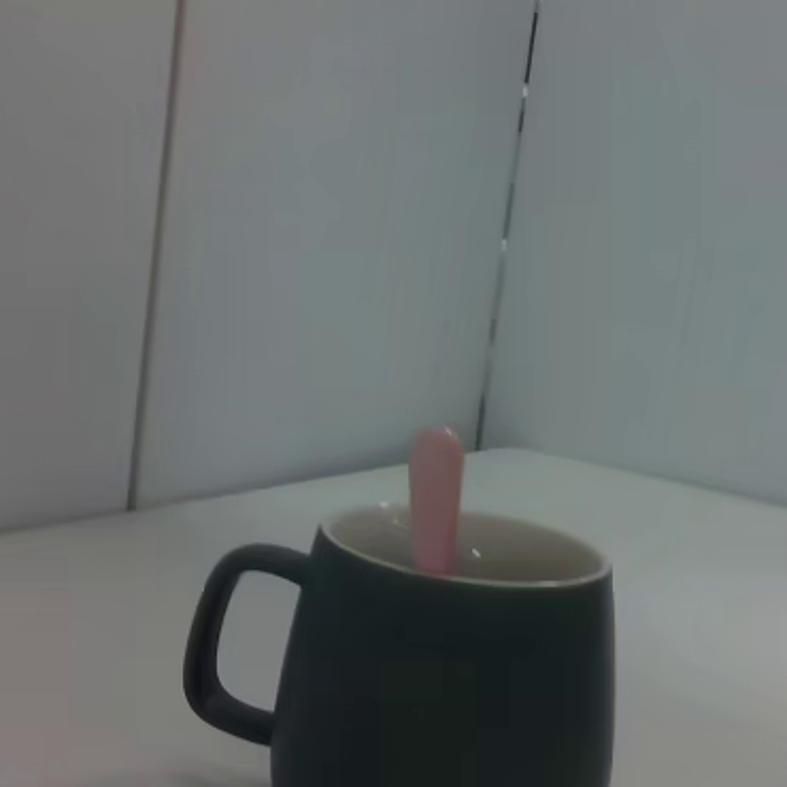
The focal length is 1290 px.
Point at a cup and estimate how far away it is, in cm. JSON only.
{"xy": [437, 730], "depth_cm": 31.9}
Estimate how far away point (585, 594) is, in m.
0.328
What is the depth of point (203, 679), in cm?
37.7
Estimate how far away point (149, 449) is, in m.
0.684
